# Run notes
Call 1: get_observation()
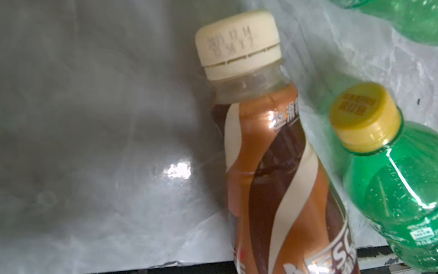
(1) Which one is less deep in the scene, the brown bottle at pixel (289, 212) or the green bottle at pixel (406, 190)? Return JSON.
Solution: {"estimate": "brown bottle"}
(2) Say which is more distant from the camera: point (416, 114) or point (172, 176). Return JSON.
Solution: {"estimate": "point (416, 114)"}
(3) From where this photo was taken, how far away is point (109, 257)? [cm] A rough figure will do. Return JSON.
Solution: {"estimate_cm": 13}
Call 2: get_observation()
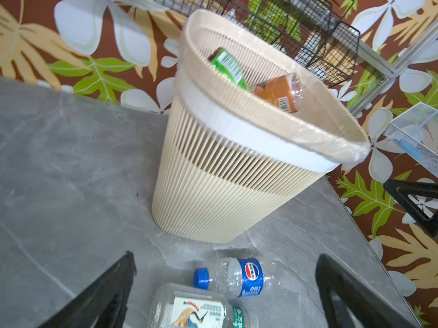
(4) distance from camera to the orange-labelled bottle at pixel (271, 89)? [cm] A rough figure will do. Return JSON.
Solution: {"estimate_cm": 29}
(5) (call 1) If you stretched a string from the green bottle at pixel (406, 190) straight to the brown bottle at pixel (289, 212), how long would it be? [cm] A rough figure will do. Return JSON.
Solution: {"estimate_cm": 8}
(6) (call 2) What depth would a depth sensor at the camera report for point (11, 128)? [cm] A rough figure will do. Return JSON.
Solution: {"estimate_cm": 35}
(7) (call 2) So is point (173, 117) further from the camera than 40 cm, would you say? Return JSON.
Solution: {"estimate": false}
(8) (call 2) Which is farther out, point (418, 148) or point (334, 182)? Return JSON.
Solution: {"estimate": "point (334, 182)"}
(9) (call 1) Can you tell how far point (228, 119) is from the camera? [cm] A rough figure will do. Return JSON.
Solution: {"estimate_cm": 10}
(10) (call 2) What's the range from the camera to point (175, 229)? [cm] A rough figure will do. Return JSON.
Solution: {"estimate_cm": 34}
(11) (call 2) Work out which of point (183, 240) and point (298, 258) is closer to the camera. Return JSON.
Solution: {"estimate": "point (183, 240)"}
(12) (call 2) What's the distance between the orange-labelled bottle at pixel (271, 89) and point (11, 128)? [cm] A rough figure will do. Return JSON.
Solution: {"estimate_cm": 48}
